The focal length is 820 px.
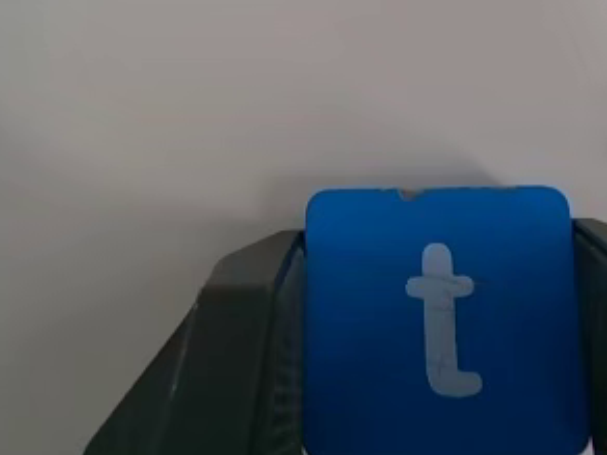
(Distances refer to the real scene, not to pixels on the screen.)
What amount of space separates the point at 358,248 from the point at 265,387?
0.030m

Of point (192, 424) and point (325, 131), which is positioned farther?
point (325, 131)

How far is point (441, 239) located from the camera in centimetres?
9.4

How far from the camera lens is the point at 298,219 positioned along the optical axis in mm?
111

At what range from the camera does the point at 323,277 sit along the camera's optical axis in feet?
0.311

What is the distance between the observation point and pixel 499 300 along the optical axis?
92 millimetres

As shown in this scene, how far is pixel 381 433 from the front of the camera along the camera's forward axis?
0.091m

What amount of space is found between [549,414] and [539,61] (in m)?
0.048

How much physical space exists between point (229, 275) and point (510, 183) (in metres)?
0.045

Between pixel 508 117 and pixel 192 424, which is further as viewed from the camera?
pixel 508 117

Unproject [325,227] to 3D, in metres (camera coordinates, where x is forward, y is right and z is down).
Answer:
(0.096, 0.003, 0.000)

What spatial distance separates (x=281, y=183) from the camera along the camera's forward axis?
0.364ft

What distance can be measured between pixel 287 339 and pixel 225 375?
0.012 m

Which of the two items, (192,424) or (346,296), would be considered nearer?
(192,424)

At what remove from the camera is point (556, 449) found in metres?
0.089

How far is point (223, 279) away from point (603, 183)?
56mm

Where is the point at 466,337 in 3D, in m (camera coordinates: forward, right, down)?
(0.091, 0.018, 0.012)

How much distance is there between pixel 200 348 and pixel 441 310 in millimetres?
32

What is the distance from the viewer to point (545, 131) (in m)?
0.108

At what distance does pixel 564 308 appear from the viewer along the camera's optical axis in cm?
9.2

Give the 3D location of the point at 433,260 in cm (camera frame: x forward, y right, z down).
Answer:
(9.4, 1.5, 0.4)
